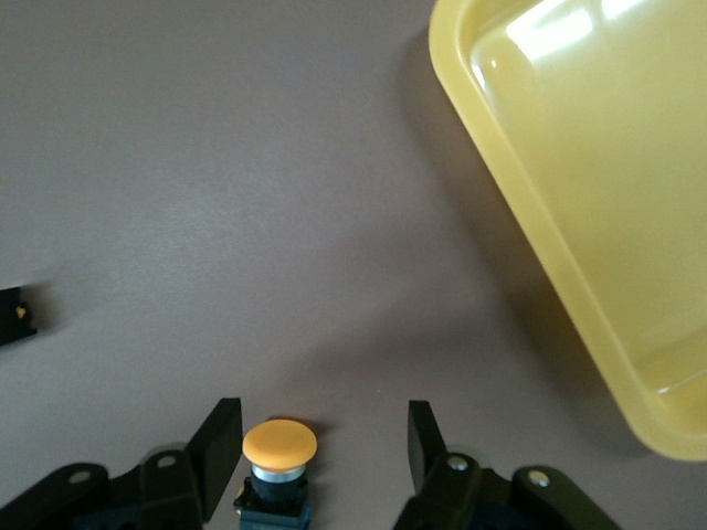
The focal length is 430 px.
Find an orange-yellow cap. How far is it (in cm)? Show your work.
Pixel: (278, 446)
Edges: (280, 420), (280, 472)
Span in pixels = 472 - 420 = 52 px
Physical span ~ 2.9 cm
Depth = focal length * physical span / span in pixels = 430 * 2.9 / 52 = 24.0 cm
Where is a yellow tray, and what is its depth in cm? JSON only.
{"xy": [578, 96], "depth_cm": 21.9}
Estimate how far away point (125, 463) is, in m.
0.25
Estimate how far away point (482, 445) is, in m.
0.24
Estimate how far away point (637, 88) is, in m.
0.22
